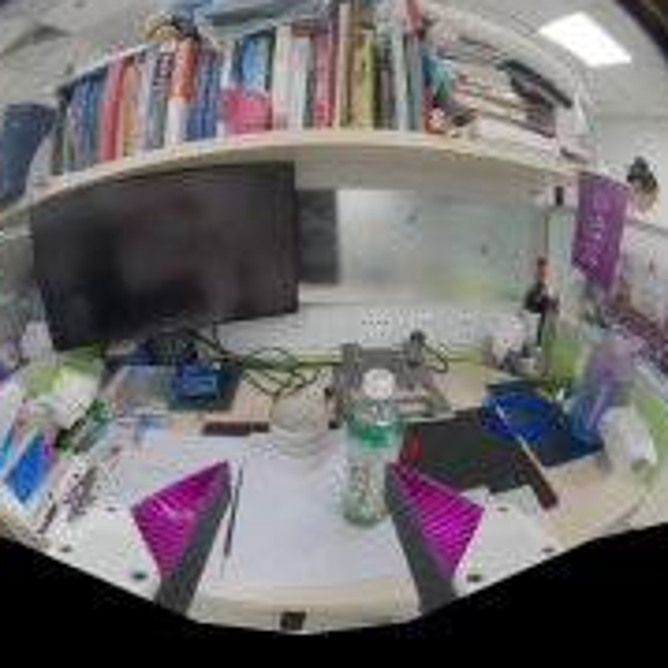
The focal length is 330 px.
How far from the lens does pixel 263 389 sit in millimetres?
680

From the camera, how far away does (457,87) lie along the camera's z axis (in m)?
0.387

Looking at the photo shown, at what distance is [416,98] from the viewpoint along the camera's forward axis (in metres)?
0.405

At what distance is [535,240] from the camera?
0.721 metres

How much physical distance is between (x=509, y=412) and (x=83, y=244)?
905mm

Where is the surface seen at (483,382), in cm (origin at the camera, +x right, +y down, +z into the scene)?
(35.3, 11.1, 70.6)

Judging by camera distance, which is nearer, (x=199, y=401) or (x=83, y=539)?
(x=83, y=539)

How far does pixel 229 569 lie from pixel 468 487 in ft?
1.155

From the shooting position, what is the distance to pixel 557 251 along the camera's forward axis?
67.3cm

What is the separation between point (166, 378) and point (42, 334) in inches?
12.15

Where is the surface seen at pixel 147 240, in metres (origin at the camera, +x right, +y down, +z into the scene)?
(-0.344, -0.177, 0.520)

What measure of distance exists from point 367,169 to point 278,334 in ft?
1.394

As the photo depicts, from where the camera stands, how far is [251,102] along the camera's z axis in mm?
378

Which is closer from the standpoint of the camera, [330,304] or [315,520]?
[315,520]

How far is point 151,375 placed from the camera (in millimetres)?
609

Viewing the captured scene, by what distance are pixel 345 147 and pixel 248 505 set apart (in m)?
0.541

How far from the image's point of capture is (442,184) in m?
0.656

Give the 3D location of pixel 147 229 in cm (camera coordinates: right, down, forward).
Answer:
(-34.2, -19.8, 51.3)

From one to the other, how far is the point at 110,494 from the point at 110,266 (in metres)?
0.414

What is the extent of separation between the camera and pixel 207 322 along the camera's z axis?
62.7 centimetres

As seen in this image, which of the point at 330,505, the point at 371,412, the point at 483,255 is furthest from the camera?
the point at 483,255

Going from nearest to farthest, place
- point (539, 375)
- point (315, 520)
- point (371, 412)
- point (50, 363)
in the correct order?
1. point (371, 412)
2. point (315, 520)
3. point (50, 363)
4. point (539, 375)
